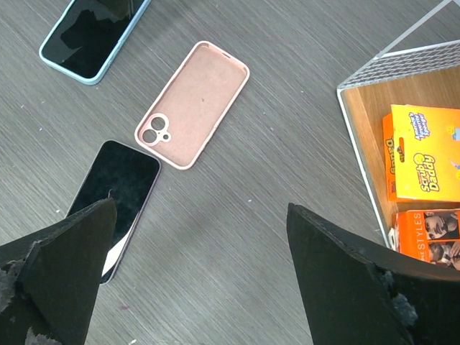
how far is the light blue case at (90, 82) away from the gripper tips 27.2 cm
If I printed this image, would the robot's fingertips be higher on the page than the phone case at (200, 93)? no
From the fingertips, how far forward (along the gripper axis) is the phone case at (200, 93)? 22.7 cm
